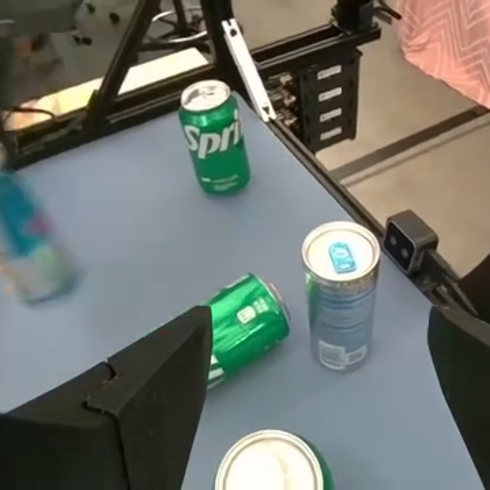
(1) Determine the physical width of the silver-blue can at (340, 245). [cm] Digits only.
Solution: 4.8
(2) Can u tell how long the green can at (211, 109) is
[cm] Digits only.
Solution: 13.4
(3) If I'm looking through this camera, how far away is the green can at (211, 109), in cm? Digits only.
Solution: 45.5
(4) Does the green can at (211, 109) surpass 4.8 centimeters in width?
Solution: Yes.
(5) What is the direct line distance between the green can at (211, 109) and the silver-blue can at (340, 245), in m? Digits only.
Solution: 0.234
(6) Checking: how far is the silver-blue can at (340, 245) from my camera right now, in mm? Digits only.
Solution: 306
